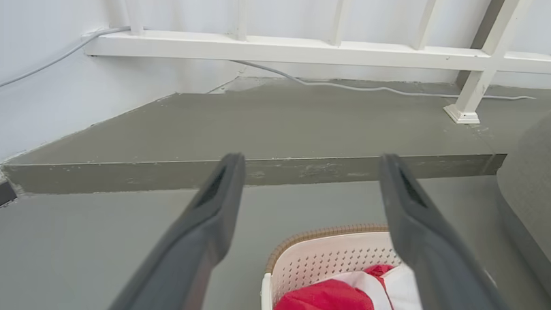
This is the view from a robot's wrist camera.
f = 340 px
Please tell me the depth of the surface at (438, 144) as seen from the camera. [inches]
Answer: 29.4 in.
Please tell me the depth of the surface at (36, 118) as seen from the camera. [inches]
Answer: 23.6 in.
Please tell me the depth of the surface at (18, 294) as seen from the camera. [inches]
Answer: 20.1 in.
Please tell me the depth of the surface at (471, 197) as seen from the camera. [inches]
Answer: 28.4 in.
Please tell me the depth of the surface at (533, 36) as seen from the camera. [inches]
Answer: 32.9 in.
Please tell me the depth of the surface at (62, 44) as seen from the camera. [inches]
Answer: 22.4 in.
